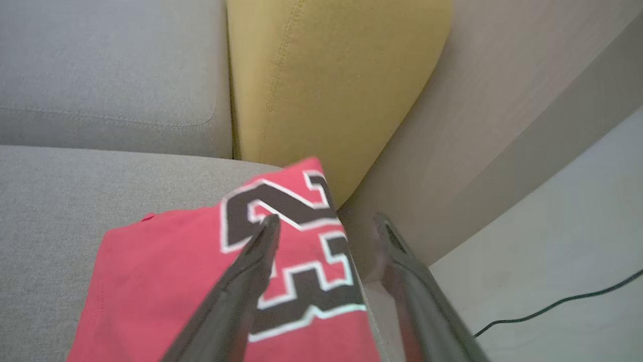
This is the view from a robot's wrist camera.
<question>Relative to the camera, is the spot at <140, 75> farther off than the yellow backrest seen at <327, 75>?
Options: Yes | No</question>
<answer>Yes</answer>
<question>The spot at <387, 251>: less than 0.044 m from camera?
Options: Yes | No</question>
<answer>No</answer>
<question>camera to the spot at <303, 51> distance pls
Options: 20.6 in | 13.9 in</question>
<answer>13.9 in</answer>
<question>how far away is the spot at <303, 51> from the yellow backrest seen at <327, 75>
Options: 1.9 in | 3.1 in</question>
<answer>1.9 in</answer>
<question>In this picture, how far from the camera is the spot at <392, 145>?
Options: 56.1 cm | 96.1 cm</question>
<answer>56.1 cm</answer>
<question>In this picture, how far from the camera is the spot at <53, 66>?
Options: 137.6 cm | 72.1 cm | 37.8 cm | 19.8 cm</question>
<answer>37.8 cm</answer>
